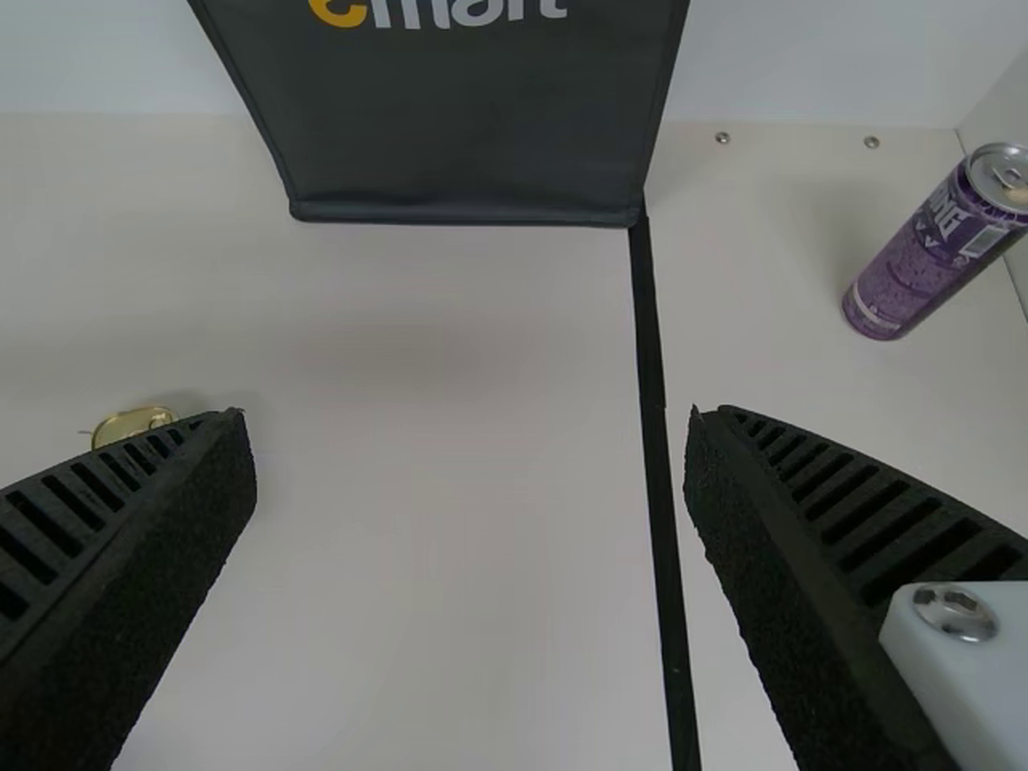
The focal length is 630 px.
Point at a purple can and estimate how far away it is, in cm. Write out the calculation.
Location: (924, 267)
Edges: (915, 210), (974, 276)
Size in pixels = √((974 − 915)² + (276 − 210)²) = 89 px
Actual size ≈ 5.7 cm
Depth = focal length × actual size ÷ size in pixels = 630 × 5.7 ÷ 89 = 40.3 cm
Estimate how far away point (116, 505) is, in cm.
8.6
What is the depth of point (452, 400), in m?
0.47
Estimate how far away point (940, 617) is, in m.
0.06
